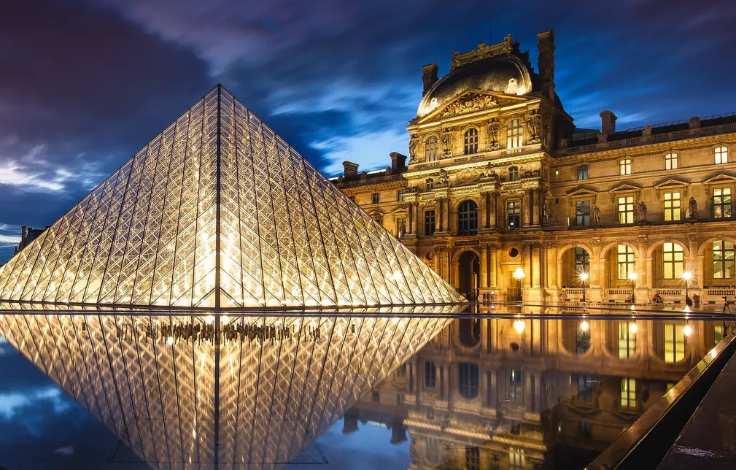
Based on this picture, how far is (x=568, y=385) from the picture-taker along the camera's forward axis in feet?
25.1

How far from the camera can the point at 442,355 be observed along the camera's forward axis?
1035 centimetres

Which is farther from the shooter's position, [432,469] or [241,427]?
[241,427]

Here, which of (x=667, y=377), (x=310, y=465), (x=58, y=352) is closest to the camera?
(x=310, y=465)

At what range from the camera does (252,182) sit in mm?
27255

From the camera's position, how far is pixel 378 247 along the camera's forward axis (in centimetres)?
3040

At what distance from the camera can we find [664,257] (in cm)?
4009

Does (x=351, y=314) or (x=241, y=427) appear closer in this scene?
(x=241, y=427)

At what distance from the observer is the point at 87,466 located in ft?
13.1

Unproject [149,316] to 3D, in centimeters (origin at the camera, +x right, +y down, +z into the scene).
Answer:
(-710, 265, 1899)

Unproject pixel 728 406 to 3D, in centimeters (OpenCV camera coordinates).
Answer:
(249, 119, 437)

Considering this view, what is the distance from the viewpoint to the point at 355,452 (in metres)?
4.48

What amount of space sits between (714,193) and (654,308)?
10705 millimetres

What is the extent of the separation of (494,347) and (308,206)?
17700mm

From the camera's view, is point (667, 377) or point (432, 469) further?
point (667, 377)

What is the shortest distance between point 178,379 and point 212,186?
19430mm

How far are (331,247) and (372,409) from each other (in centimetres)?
2195

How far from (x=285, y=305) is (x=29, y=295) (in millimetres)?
14144

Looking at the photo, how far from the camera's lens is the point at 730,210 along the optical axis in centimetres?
3797

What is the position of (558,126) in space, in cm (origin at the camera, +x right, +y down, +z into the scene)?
(1441, -826, 4677)

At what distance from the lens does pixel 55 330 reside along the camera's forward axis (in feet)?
46.0

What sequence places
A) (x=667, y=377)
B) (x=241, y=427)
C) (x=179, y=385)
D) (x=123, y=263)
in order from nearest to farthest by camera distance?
(x=241, y=427) → (x=179, y=385) → (x=667, y=377) → (x=123, y=263)

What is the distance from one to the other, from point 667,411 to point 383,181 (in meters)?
46.5
